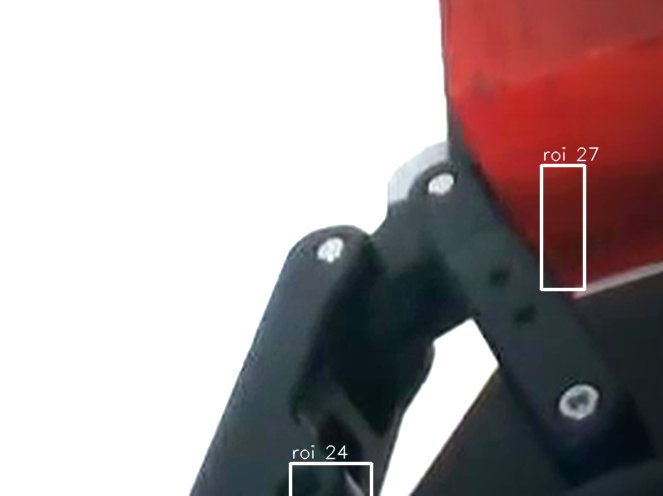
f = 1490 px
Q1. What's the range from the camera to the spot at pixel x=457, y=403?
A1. It's roughly 53.0 centimetres from the lens.

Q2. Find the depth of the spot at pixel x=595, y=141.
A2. Around 17.6 centimetres.

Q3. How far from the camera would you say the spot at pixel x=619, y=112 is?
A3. That's 17.3 centimetres.

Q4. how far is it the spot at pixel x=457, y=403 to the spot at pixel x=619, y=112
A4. About 36.4 centimetres.

